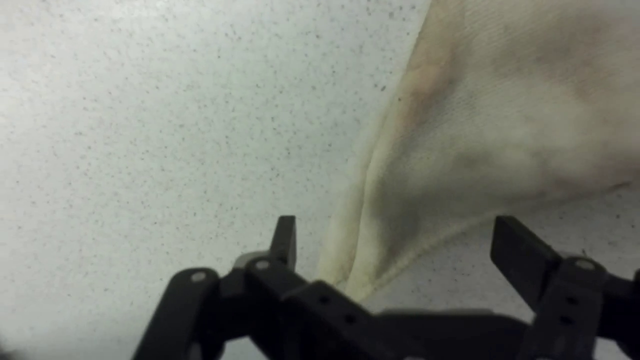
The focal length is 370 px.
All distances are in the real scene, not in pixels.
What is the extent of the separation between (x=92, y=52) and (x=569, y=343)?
0.26m

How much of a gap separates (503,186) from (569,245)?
0.204 feet

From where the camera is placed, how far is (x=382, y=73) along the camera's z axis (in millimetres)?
192

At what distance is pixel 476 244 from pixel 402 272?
0.168ft

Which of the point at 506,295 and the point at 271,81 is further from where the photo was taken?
the point at 506,295

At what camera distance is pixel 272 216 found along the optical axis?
24.5 cm

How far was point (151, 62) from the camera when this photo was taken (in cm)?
21.2

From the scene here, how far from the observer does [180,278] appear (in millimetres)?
107

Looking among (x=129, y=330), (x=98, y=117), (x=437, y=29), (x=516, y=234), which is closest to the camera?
(x=516, y=234)

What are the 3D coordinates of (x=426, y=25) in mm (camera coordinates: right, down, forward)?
(51, -75, 179)

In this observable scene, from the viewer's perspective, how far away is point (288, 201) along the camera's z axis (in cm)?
23.7

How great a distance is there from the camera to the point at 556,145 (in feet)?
0.61

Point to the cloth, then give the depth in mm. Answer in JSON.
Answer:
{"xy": [520, 115], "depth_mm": 186}

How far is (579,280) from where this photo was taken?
0.11 meters

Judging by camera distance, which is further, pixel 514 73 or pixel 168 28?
pixel 168 28

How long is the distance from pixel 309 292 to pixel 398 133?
0.13 m

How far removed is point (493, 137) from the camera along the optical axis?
7.56 inches

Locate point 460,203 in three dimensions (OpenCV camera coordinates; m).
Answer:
(0.080, 0.013, 0.211)
